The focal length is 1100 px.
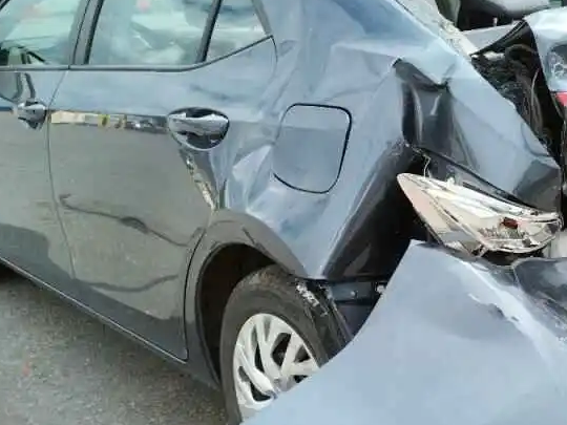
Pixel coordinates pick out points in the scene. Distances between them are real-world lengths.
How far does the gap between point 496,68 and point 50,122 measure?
76.6 inches

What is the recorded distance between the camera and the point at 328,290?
8.98 feet

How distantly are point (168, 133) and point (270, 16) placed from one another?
49cm

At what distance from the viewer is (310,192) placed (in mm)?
2757

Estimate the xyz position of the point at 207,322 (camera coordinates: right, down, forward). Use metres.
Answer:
(-0.23, 0.33, 3.38)

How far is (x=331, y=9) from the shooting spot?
9.53ft

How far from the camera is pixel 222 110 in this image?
3116mm

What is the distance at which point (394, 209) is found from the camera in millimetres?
2617

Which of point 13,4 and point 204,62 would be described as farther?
point 13,4

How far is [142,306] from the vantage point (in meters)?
3.69

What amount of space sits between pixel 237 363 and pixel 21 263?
183 centimetres

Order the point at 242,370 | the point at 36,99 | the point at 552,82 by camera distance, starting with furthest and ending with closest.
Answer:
the point at 36,99
the point at 242,370
the point at 552,82

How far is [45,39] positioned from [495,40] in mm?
2160

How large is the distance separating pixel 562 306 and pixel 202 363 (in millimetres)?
1346

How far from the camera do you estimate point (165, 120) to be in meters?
3.33

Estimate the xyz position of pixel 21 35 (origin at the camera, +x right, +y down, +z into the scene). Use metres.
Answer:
(-1.03, -0.71, 4.63)

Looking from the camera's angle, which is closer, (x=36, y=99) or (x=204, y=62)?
(x=204, y=62)

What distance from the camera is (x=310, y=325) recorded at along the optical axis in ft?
9.11

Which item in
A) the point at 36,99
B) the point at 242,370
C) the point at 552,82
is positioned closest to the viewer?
the point at 552,82

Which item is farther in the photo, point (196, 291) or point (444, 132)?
point (196, 291)

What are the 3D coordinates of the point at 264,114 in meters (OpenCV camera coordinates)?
(-0.05, -0.26, 2.97)

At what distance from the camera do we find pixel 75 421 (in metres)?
3.95

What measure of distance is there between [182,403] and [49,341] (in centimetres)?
98
